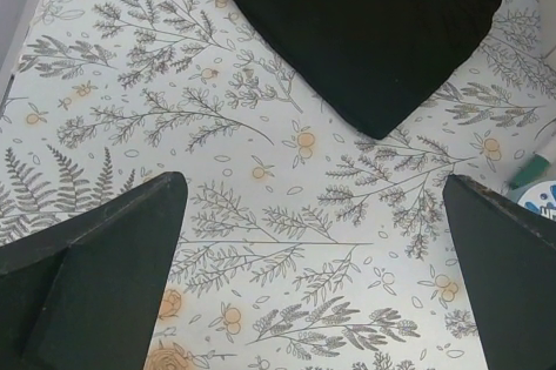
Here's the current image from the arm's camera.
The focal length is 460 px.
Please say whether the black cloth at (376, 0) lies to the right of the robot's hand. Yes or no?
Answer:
Yes.
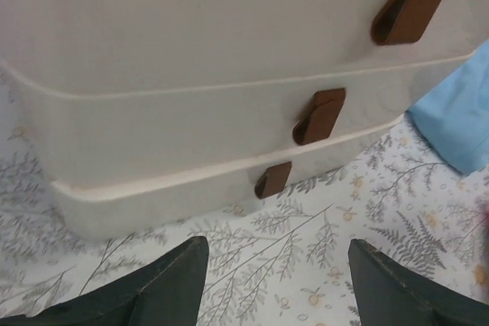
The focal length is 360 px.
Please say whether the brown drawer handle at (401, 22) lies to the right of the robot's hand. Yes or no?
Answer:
Yes.
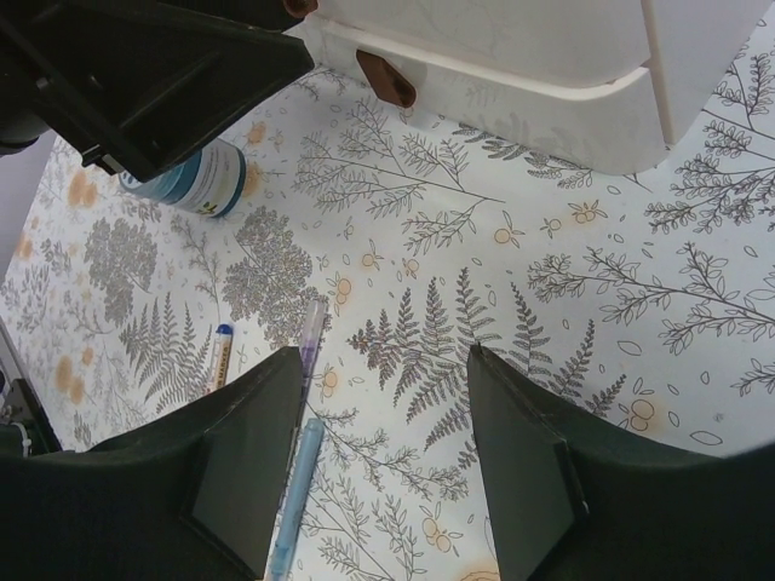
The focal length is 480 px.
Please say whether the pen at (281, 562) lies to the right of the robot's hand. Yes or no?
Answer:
No.
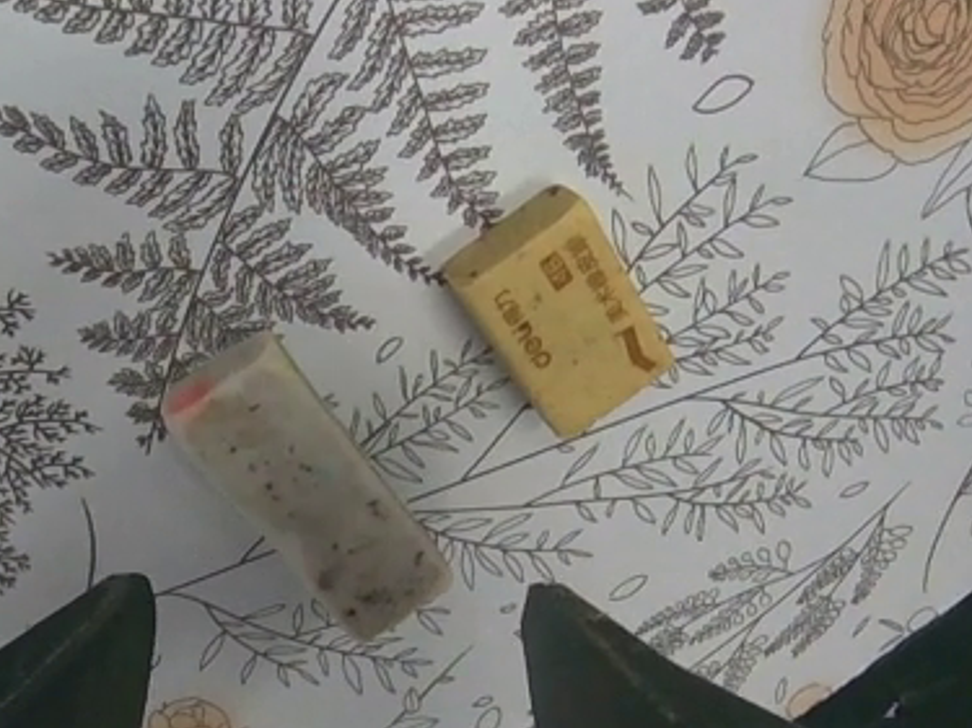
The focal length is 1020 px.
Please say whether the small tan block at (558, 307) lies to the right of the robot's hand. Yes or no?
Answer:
Yes.
